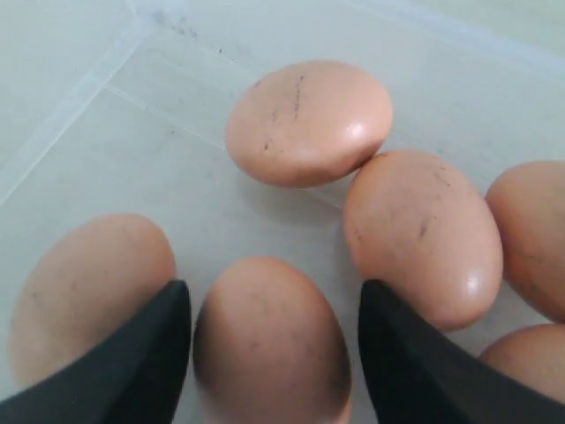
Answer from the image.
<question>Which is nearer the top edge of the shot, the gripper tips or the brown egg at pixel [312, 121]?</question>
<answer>The brown egg at pixel [312, 121]</answer>
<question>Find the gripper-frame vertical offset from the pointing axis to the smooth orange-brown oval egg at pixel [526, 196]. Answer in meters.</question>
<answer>Up: 0.028 m</answer>
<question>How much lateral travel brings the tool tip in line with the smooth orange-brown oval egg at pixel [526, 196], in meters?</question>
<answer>Right: 0.069 m</answer>
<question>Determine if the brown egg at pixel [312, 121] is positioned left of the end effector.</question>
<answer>No</answer>
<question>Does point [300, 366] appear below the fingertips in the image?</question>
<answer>Yes</answer>
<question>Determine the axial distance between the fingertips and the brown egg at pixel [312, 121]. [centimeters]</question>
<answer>Approx. 2.8 cm</answer>
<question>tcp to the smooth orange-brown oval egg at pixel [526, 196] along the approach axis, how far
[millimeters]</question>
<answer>Approx. 12 mm</answer>
